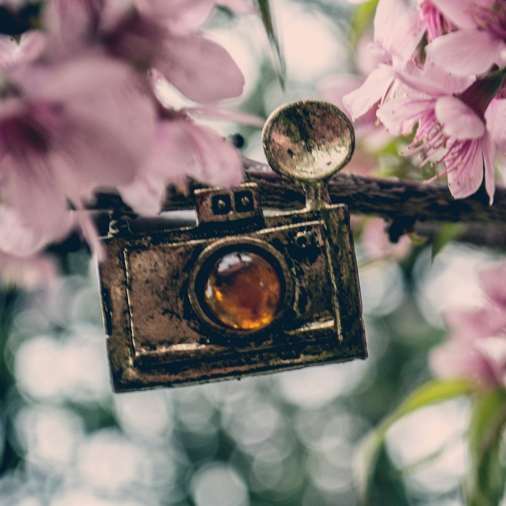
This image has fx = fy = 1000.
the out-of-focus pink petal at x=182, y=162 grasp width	1.1 centimetres
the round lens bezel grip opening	1.7 centimetres
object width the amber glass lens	1.3 centimetres
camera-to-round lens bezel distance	16.3 centimetres
